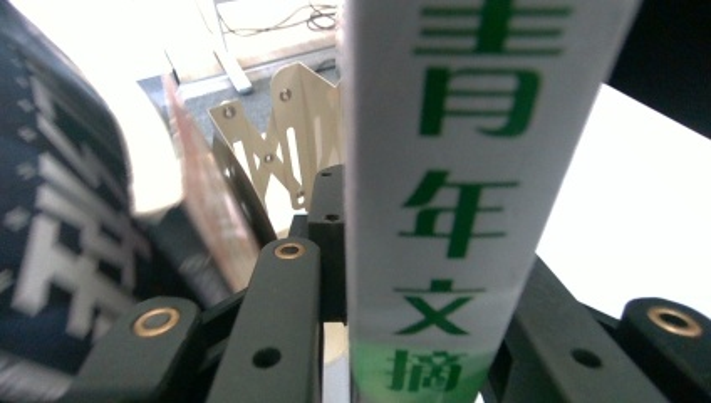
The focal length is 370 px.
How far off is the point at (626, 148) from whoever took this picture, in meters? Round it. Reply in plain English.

The point at (626, 148) is at a depth of 0.47 meters.

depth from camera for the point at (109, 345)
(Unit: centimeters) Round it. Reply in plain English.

Relative to the camera, the point at (109, 345) sits at a depth of 5 centimeters.

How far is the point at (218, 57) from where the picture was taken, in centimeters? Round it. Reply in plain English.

The point at (218, 57) appears at a camera distance of 182 centimeters.

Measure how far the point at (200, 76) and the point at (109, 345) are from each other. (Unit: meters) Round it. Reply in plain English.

The vector from the point at (200, 76) to the point at (109, 345) has a length of 1.95 meters.

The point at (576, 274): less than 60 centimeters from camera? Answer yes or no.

Yes

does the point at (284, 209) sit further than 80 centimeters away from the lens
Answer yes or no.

No

